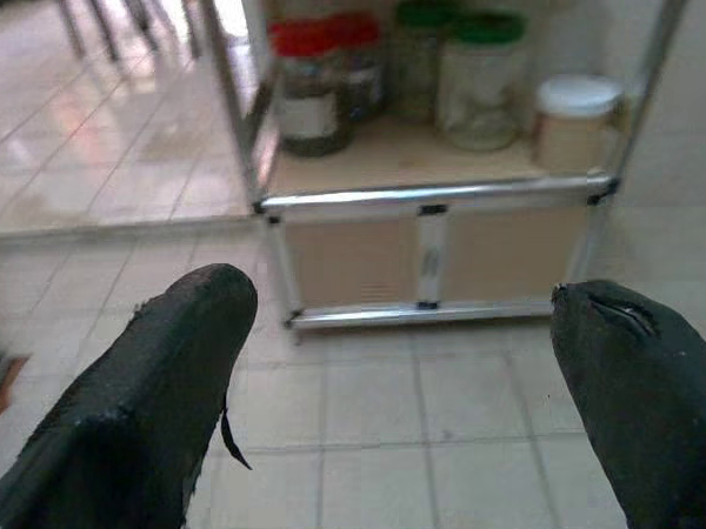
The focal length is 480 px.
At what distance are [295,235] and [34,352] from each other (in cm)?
69.2

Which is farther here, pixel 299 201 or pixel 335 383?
pixel 335 383

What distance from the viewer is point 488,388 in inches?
35.77

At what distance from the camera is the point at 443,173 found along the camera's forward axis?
81.0 cm

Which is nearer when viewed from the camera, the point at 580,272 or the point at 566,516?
the point at 566,516

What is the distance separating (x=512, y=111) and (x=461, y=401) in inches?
20.95

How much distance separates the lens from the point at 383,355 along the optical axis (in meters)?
0.982

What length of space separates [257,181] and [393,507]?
1.880ft

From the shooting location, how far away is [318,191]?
0.802 meters

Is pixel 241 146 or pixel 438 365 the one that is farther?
pixel 438 365

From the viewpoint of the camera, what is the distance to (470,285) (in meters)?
0.903

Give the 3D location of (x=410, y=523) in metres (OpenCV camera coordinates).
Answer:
(0.091, 0.416, 0.763)

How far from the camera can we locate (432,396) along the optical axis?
35.76 inches

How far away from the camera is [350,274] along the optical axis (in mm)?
881

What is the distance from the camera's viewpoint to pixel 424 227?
815 mm

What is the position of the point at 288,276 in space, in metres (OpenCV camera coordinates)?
(-0.116, 0.022, 0.874)

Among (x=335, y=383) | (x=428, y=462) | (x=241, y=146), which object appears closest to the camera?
(x=241, y=146)

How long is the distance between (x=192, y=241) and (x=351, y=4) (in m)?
0.714

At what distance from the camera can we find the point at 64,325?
1.111 m

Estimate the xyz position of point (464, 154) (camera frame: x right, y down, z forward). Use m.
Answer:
(0.196, -0.194, 0.841)

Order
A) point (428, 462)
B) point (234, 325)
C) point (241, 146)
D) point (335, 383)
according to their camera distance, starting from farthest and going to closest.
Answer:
point (335, 383)
point (428, 462)
point (241, 146)
point (234, 325)

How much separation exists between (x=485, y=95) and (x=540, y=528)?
70.1 centimetres
